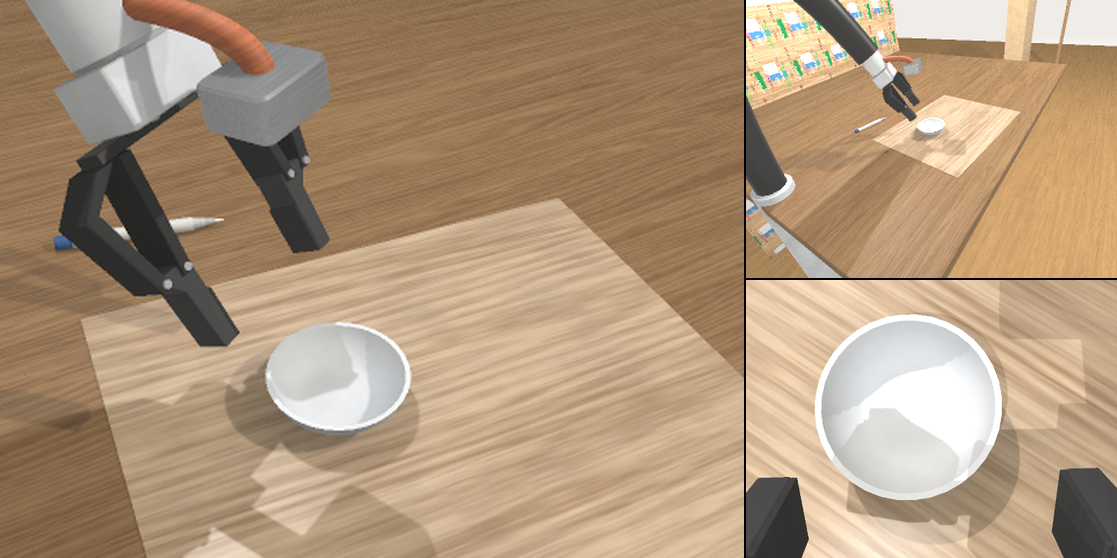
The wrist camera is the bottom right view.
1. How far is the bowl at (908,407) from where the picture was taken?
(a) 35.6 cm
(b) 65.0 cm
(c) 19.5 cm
c
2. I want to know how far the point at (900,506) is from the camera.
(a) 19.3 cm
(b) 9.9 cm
a
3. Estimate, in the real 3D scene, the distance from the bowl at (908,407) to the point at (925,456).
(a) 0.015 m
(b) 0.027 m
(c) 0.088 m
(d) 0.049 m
b
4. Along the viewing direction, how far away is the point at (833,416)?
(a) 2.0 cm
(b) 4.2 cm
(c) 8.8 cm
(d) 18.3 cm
d
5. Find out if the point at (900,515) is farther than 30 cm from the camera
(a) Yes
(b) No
b
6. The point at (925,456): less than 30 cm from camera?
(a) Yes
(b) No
a
